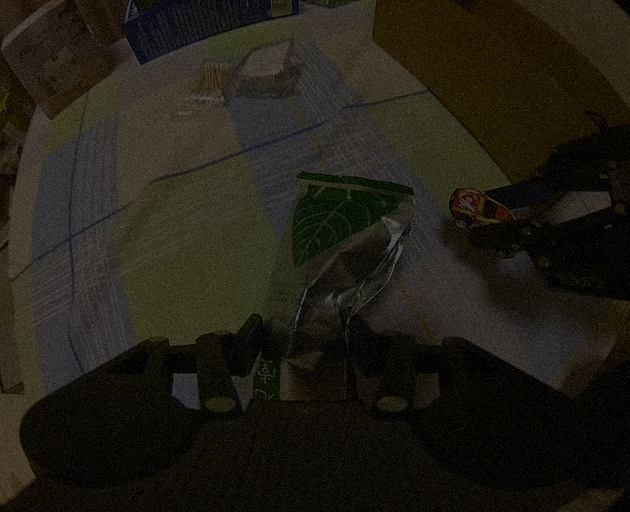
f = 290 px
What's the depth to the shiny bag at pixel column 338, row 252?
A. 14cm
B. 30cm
A
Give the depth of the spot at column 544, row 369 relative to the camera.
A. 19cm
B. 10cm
A
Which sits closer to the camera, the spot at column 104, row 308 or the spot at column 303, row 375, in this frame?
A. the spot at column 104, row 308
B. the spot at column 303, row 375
B
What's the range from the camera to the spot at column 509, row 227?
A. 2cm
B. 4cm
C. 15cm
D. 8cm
C
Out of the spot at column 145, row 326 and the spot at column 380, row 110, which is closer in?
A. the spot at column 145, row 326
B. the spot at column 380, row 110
A
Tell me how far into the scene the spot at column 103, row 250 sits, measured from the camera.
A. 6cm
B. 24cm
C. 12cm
B
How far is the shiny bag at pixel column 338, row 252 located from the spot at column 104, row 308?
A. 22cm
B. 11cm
A
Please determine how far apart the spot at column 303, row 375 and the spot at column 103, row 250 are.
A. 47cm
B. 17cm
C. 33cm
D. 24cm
D
